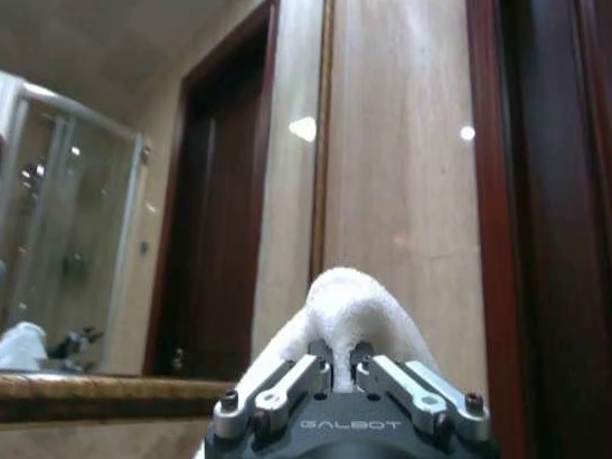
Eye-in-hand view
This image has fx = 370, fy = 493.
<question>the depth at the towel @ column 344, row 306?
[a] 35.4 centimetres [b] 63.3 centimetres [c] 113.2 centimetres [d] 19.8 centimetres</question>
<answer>d</answer>
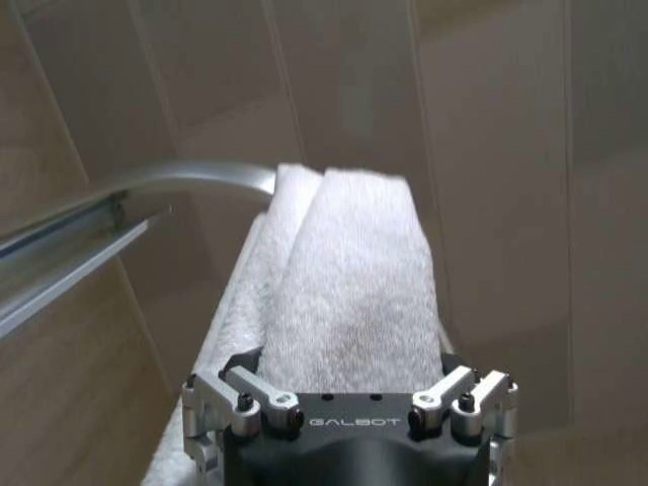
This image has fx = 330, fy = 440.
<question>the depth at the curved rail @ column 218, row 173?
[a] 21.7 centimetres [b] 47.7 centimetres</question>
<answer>b</answer>
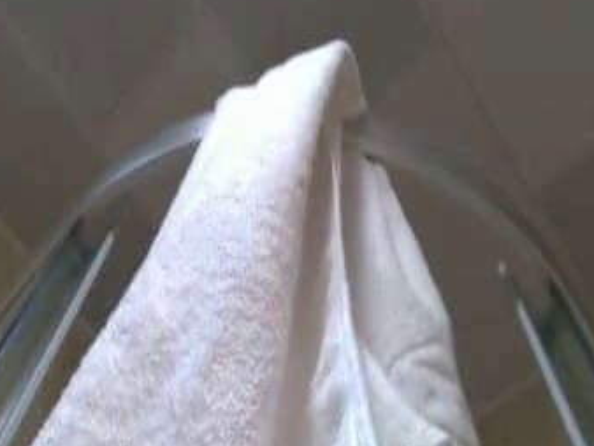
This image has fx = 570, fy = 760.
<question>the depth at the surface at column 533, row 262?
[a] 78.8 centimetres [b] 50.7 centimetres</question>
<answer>a</answer>
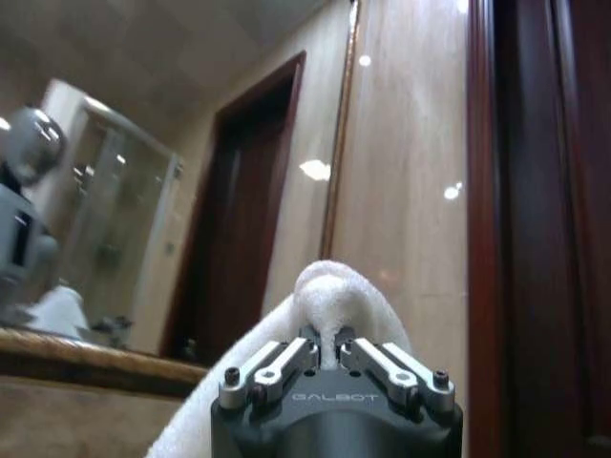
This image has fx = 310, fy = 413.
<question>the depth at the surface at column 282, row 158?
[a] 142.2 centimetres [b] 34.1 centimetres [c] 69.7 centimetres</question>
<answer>a</answer>
